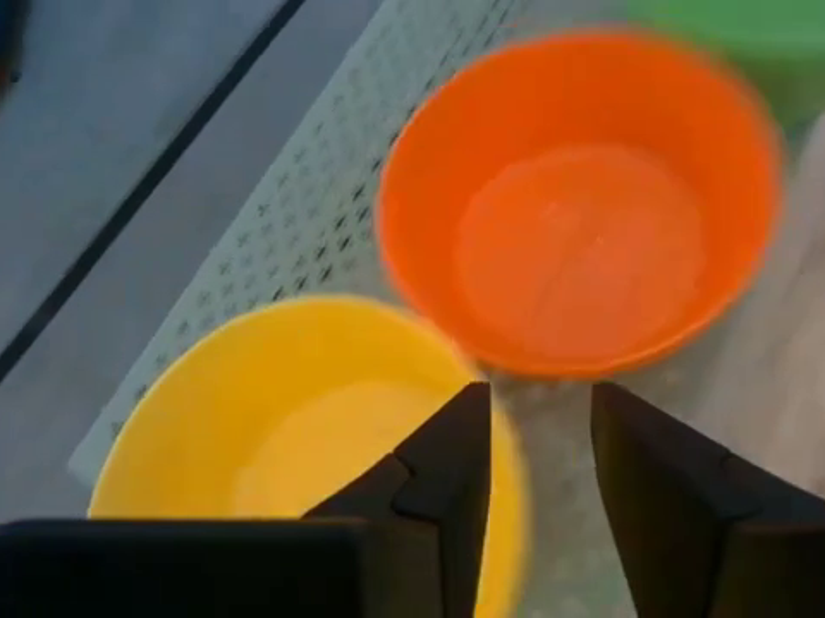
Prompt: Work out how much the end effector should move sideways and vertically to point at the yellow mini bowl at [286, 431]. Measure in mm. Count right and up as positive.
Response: (-82, -48)

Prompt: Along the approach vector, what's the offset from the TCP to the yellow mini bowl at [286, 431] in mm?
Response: 69

